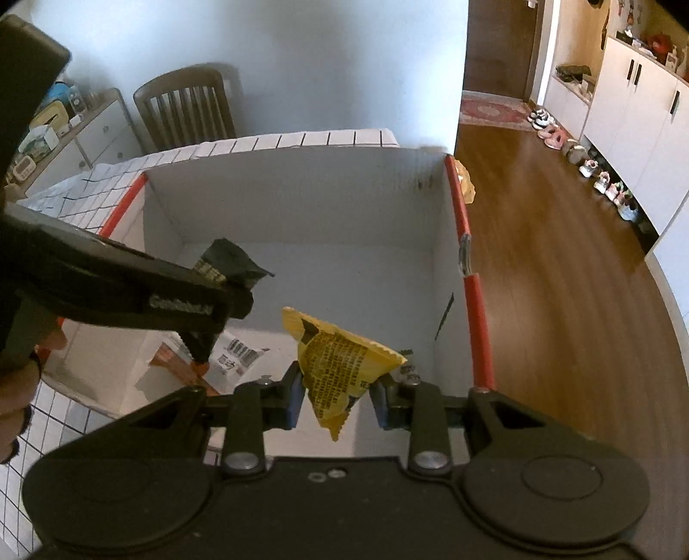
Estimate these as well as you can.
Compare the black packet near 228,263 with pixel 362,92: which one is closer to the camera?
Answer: the black packet near 228,263
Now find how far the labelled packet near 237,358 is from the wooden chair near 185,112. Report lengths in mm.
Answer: approximately 1163 mm
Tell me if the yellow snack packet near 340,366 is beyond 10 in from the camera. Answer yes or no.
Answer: no
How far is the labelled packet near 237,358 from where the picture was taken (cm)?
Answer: approximately 22.5 cm
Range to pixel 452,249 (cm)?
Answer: approximately 19.4 cm
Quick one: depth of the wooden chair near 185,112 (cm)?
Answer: approximately 97.0 cm
